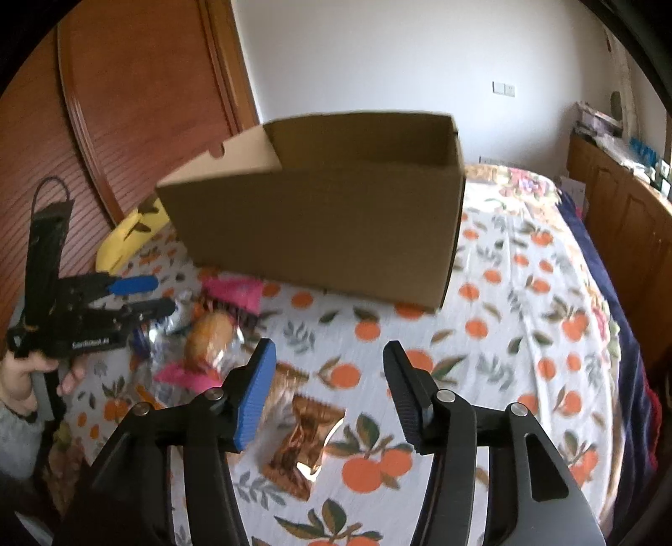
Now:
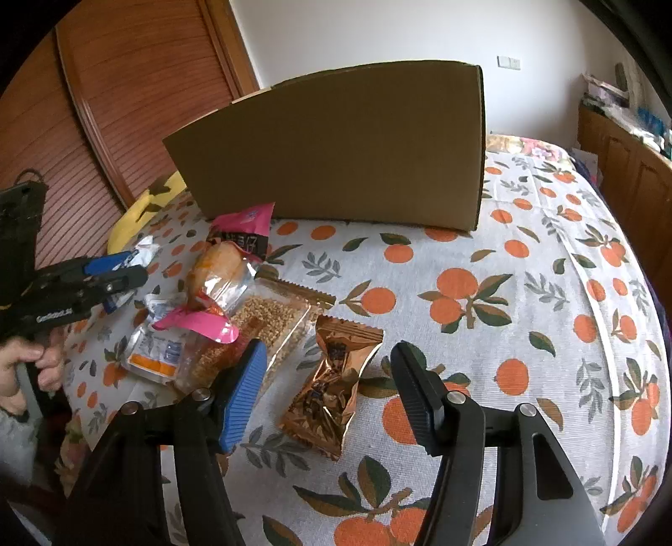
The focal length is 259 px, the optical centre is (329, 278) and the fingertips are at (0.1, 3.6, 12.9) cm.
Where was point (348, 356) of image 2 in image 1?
[317, 428]
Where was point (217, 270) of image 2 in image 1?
[215, 340]
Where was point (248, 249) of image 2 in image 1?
[239, 319]
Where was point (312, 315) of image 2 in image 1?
[289, 387]
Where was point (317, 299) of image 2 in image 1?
[294, 375]
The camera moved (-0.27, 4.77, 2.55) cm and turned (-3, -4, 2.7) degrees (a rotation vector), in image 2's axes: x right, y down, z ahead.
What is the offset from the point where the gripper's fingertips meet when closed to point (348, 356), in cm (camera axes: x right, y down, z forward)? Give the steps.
Match in image 1: (317, 428)
Lens distortion: too large to triangulate
Depth by eye ≈ 9.9 cm
Right of the camera = (x − centre x) × depth ÷ focal length = (348 − 329) × 9.9 ÷ 259 = 0.7 cm
Down from the camera = (y − centre y) × depth ÷ focal length = (356 − 278) × 9.9 ÷ 259 = 3.0 cm
Offset = (right, down, depth) − fingertips = (0.7, 3.0, 9.9) − (0.1, 3.6, 12.9) = (0.6, -0.6, -3.0) cm
Between the fingers? maybe
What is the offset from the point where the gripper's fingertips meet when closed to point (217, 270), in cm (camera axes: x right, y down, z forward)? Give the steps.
Match in image 1: (215, 340)
Lens distortion: too large to triangulate
Depth by eye ≈ 14.5 cm
Right of the camera ≈ -6.7 cm
Down from the camera ≈ -0.5 cm
Offset = (right, down, depth) − fingertips = (-6.7, -0.5, 14.5) − (0.1, 3.6, 12.9) = (-6.8, -4.1, 1.6) cm
Between the fingers? no
